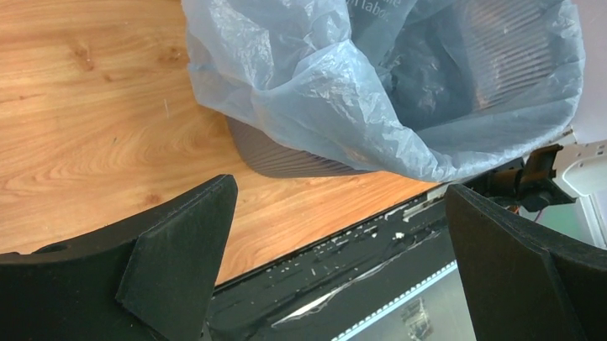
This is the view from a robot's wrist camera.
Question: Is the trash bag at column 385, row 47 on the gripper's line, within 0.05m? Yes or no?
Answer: no

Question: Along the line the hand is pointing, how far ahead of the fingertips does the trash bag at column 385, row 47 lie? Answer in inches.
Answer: approximately 10.1in

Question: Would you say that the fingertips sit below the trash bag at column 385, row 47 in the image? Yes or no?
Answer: yes

